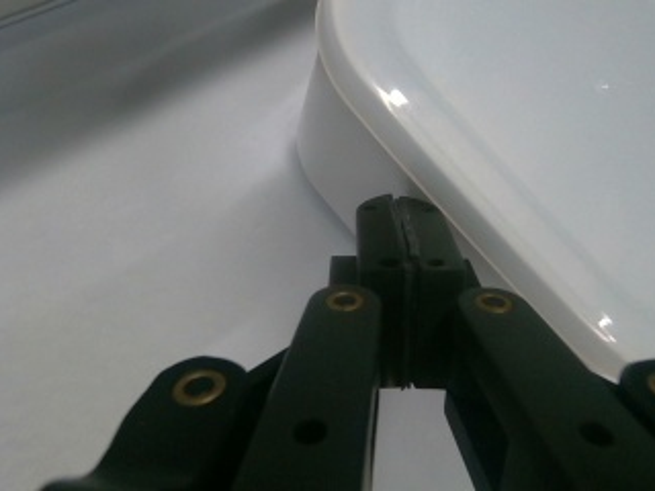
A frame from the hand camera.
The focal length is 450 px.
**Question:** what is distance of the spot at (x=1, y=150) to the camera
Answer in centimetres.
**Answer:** Somewhere near 13.2 cm.

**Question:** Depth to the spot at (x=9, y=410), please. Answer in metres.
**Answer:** It's 0.115 m away.

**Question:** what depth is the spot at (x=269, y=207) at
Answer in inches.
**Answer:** Close to 5.7 in.

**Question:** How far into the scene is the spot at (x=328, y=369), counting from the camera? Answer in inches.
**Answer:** It's about 2.4 in away.

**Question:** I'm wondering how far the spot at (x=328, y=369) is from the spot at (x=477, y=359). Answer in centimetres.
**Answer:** Just about 2.3 cm.

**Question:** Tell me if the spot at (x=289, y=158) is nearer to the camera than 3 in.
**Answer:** no

